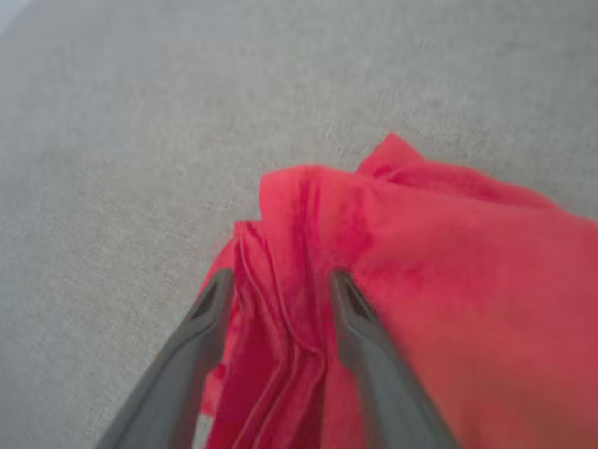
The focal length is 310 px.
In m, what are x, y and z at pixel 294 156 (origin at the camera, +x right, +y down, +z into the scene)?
(-0.002, -0.033, 0.155)

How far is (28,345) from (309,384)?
0.190 meters

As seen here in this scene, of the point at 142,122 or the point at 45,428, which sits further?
the point at 142,122

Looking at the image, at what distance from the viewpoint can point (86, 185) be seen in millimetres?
212

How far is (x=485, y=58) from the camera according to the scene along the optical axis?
14.4 cm

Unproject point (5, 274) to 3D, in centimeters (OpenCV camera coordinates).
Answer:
(-22.3, 3.7, 21.4)

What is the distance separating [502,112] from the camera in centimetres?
13.0

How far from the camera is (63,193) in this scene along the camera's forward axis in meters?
0.219

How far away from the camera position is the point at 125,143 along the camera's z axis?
214 millimetres

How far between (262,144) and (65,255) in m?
0.151

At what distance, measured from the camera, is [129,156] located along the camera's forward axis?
0.206m

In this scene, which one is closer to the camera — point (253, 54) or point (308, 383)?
point (308, 383)

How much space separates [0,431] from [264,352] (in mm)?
195

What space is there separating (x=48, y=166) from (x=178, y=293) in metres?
0.197

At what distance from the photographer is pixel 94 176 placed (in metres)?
0.212

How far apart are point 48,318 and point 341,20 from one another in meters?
0.255

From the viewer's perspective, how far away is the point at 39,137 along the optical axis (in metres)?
0.274

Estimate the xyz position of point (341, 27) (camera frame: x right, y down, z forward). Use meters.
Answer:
(0.024, -0.113, 0.187)

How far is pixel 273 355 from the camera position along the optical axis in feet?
0.379

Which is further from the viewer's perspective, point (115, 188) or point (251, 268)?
point (115, 188)

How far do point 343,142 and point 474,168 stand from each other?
0.055m
